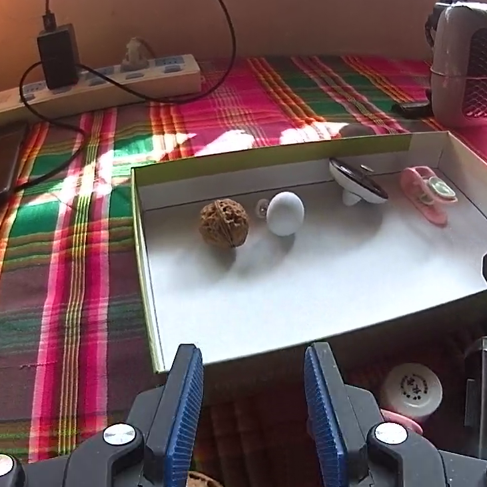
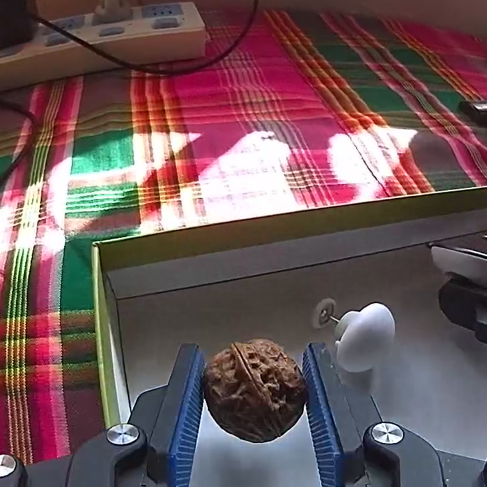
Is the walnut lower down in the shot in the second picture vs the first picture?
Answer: yes
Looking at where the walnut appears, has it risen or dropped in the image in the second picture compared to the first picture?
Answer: dropped
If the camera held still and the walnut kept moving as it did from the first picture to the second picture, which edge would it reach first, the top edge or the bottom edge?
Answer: the bottom edge
